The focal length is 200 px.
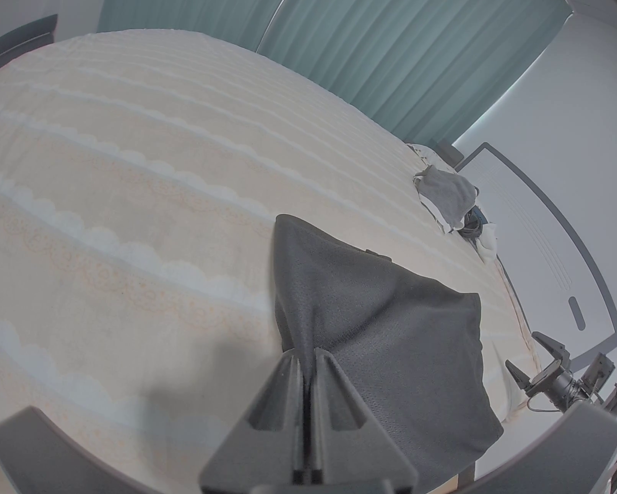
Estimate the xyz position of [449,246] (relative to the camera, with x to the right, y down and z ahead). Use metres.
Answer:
(0.335, -0.003, 0.411)

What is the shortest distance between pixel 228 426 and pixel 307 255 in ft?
0.371

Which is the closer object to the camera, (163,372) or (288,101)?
(163,372)

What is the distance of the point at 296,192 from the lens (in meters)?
0.200

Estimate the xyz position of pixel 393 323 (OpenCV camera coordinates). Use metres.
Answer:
(0.074, 0.065, 0.156)

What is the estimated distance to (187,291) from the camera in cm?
9.7

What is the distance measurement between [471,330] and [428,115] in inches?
68.79

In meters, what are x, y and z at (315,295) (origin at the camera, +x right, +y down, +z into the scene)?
(0.005, 0.031, 0.126)

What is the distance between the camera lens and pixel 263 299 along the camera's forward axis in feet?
0.390

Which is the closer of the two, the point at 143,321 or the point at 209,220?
the point at 143,321

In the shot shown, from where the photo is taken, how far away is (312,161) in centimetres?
25.9

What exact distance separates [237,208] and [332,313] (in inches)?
4.15

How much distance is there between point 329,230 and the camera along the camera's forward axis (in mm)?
193

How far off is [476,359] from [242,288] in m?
0.334

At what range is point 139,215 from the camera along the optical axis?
0.103 m

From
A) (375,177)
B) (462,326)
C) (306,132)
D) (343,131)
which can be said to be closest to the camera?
(462,326)

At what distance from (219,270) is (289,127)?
0.907 ft

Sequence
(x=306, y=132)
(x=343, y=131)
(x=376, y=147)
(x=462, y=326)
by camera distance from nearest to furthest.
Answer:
(x=462, y=326) < (x=306, y=132) < (x=343, y=131) < (x=376, y=147)

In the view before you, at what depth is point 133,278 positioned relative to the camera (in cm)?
8.4

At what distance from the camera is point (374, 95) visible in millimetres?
1222

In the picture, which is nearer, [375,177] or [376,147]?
[375,177]

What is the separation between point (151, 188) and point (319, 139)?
11.44 inches

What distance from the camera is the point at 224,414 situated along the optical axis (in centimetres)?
7.2
